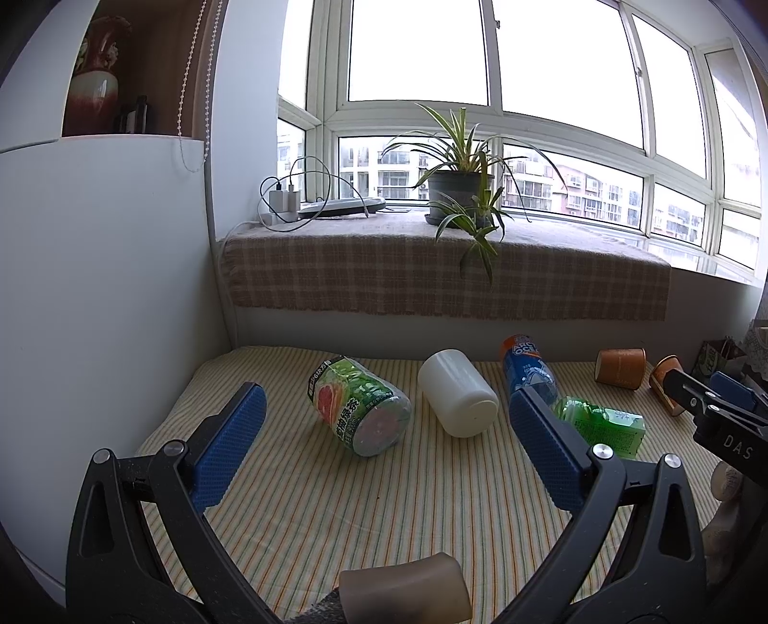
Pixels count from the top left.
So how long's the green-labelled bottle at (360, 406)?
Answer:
11.9 centimetres
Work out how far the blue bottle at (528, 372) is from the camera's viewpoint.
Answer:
32.8 centimetres
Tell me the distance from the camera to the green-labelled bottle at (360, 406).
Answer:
26.0 centimetres
